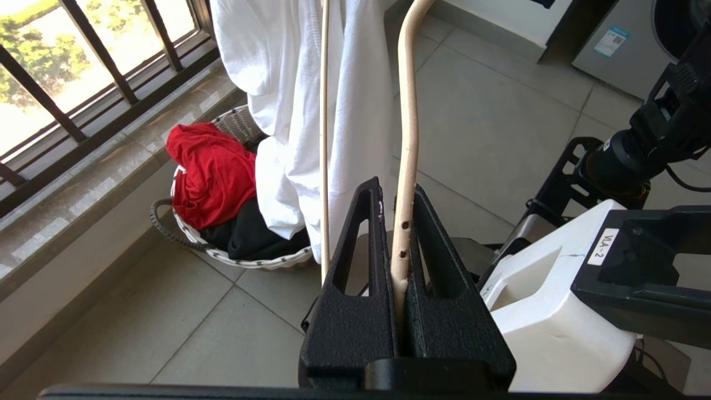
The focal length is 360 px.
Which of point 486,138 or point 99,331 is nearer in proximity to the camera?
point 99,331

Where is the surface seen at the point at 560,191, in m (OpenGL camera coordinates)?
(0.322, 0.020, -0.566)

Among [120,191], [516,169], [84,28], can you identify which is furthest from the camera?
[516,169]

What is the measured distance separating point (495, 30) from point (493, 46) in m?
0.061

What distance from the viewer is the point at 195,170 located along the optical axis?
2.177 ft

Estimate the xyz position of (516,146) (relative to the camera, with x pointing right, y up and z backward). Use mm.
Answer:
(548, 200, -1234)

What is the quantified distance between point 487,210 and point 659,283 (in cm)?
87.5

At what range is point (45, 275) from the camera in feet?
2.315

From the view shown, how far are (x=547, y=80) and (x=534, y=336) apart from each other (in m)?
1.388

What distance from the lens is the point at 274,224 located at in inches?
24.99

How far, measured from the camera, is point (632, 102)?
1.394 meters

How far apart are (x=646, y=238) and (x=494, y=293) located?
0.210 meters

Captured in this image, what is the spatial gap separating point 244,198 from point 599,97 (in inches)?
55.56

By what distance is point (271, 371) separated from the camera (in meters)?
0.854

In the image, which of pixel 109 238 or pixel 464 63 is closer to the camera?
pixel 109 238

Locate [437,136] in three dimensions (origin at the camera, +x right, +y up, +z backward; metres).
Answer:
(0.275, 0.230, -1.217)

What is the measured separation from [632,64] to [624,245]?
54.27 inches

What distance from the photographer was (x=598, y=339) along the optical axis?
26.2 centimetres

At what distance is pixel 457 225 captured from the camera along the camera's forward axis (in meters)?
1.074

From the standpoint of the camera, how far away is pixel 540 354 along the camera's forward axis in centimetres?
30.1

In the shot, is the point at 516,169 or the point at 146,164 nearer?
the point at 146,164

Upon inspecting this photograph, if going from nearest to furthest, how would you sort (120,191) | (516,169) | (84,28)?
(84,28)
(120,191)
(516,169)

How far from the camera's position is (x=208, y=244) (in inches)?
25.48
